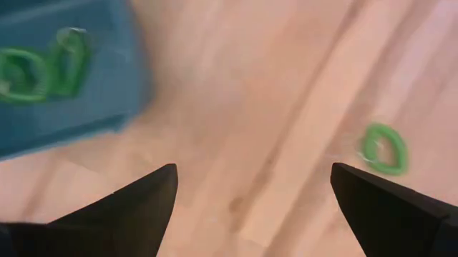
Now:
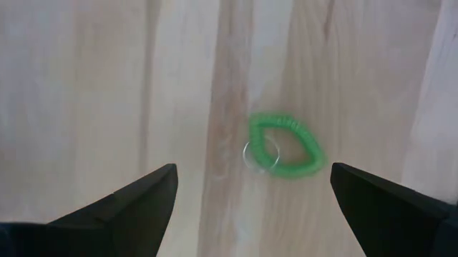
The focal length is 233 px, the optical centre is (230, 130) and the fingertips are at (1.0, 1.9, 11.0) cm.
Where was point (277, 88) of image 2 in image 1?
[394, 114]
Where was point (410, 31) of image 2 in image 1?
out of view
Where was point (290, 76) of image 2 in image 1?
[405, 109]
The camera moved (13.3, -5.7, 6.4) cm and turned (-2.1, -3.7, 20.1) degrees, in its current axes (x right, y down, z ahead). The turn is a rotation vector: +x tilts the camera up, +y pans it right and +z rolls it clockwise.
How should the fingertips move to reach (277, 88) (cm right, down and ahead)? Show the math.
In image 1: (394, 114)
Lens distortion: small
With the camera's turn undone = (394, 114) rotated by (2.1, 3.7, -20.1) degrees = (401, 43)
Disparity in x = 401 - 277 = 124 px
Pixels from centre = 401 - 230 = 171 px
Depth = (focal length * move right - pixels from centre * move ahead) / disparity = (233 * 13.3 - 171 * 6.4) / 124 = (3098.9 - 1094.4) / 124 = 2004.5 / 124 = 16.2 cm
Right of the camera = (x - centre x) * depth / focal length = (277 - 230) * 16.2 / 233 = 3.3 cm
Down from the camera = (y - centre y) * depth / focal length = (88 - 130) * 16.2 / 233 = -2.9 cm
Offset = (right, down, depth) - fingertips = (3.3, -2.9, 16.2) - (1.0, 1.9, 11.0) = (2.3, -4.8, 5.2) cm
Between the fingers? no
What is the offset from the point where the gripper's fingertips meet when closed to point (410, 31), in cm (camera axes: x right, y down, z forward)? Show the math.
In image 1: out of view, so can't triangulate
Depth: about 15.0 cm
Right of the camera: about 11.8 cm
Down from the camera: about -6.5 cm
Offset = (right, down, depth) - fingertips = (11.8, -6.5, 15.0) - (1.0, 1.9, 11.0) = (10.8, -8.4, 4.0) cm
Between the fingers? no
